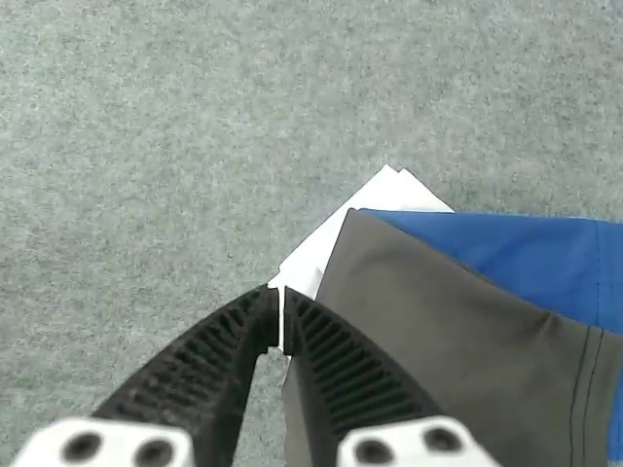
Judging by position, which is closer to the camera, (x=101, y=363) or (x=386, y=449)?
(x=386, y=449)

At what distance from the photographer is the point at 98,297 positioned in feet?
0.934

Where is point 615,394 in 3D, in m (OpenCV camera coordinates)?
(0.172, 0.093, 0.244)

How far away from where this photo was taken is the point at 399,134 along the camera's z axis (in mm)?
312

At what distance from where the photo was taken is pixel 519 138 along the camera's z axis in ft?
1.039

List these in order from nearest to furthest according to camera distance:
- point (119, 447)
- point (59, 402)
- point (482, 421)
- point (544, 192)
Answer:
point (119, 447)
point (482, 421)
point (59, 402)
point (544, 192)

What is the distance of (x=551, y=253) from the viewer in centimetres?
27.1

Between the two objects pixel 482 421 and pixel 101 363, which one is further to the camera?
pixel 101 363

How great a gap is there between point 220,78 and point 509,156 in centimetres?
21.1

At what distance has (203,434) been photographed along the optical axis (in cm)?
7.7

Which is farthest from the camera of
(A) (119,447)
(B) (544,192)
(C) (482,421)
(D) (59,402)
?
(B) (544,192)

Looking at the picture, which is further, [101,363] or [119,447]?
[101,363]

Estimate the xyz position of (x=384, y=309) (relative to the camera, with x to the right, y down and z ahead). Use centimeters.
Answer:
(4.5, 4.7, 25.3)

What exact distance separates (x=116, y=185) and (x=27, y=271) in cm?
7.7

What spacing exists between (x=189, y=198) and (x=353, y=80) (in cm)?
14.3

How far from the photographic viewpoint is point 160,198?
0.973ft

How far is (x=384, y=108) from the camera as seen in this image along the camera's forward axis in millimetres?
315

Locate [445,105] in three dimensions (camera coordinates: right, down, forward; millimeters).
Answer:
(99, -87, 317)

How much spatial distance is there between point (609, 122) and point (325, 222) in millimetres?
222

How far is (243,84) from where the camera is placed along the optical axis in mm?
313

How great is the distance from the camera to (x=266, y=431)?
0.910 feet

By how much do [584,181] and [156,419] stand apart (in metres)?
0.332

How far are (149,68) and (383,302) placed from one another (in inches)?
8.85
